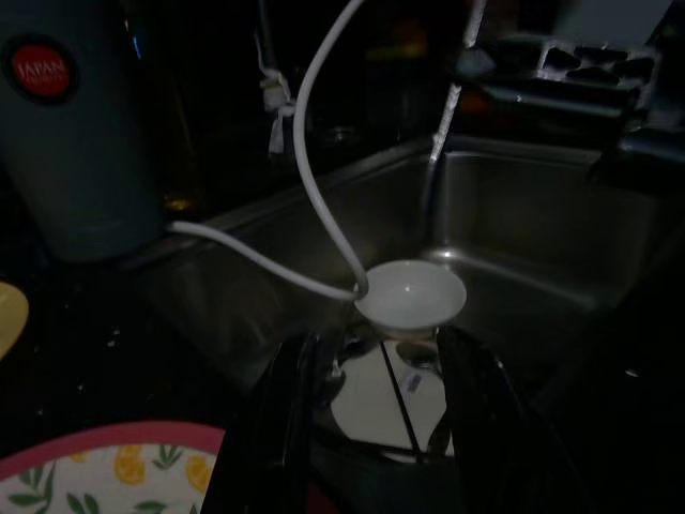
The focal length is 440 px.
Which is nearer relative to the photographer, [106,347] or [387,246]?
[106,347]

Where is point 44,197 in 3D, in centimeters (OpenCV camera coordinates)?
(-24.4, -4.8, 34.6)

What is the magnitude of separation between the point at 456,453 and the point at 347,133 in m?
0.57

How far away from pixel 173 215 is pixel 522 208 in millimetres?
449

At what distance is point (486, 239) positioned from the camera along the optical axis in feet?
2.13

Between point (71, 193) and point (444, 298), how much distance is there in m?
0.42

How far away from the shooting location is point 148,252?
16.07 inches

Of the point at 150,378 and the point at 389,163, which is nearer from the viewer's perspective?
the point at 150,378

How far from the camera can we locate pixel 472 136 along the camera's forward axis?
63.6 centimetres

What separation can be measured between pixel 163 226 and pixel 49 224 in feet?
0.30

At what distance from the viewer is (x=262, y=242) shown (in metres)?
0.49

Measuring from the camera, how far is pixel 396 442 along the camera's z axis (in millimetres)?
432

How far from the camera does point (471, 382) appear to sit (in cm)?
8.6

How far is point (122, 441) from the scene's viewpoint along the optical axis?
0.19m

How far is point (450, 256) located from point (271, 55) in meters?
0.37

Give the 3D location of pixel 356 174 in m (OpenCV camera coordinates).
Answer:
(0.012, -0.107, 0.563)

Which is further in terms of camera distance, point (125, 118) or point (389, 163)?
point (389, 163)

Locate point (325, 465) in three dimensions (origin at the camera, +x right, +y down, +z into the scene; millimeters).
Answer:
(-10, 97, 202)

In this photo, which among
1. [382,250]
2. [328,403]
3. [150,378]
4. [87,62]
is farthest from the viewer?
[382,250]

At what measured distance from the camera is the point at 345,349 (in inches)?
21.23

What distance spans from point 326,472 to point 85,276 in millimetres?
277

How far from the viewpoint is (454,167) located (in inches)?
24.65

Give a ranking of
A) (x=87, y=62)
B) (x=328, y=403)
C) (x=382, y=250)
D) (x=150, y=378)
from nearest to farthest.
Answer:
(x=150, y=378) → (x=87, y=62) → (x=328, y=403) → (x=382, y=250)
